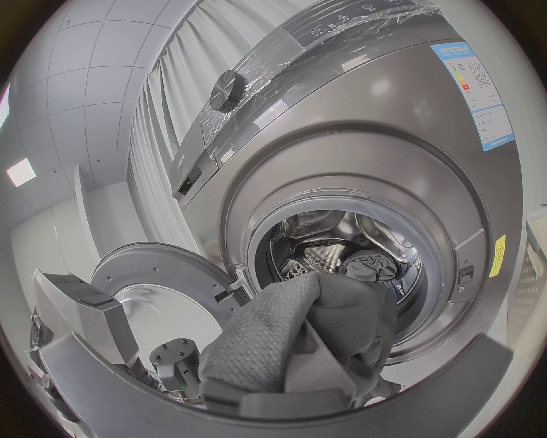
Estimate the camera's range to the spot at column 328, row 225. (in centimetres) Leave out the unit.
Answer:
47.0
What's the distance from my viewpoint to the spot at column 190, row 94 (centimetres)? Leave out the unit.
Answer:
85.9
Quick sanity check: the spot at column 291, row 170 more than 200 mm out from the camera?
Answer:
Nope
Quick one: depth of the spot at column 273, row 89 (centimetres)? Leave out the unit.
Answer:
13.2
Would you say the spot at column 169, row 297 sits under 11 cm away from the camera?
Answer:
Nope
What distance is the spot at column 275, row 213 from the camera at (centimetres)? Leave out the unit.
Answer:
20.2
